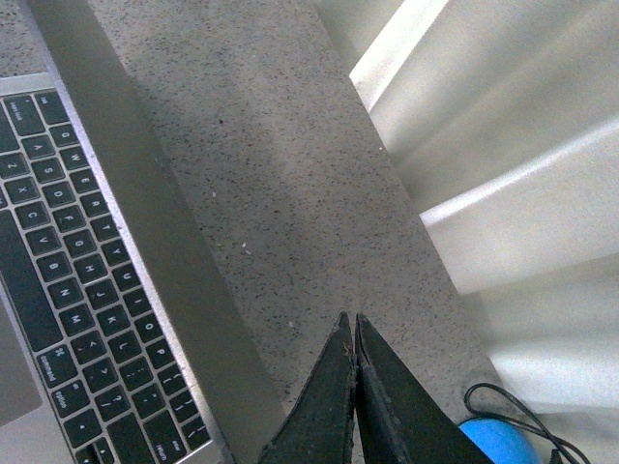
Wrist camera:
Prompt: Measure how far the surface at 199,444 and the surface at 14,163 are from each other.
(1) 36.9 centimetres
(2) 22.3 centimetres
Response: 2

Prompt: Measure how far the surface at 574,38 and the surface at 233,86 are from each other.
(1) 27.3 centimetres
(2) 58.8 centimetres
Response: 1

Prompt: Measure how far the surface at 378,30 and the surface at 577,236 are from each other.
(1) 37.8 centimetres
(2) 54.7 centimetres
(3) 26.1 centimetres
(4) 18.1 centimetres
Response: 3

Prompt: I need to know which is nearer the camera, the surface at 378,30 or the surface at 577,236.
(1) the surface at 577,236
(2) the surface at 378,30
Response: 1

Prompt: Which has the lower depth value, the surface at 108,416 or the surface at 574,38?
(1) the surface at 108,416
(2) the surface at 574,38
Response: 1

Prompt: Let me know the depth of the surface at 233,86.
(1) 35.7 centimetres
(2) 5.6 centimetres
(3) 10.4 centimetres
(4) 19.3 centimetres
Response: 1

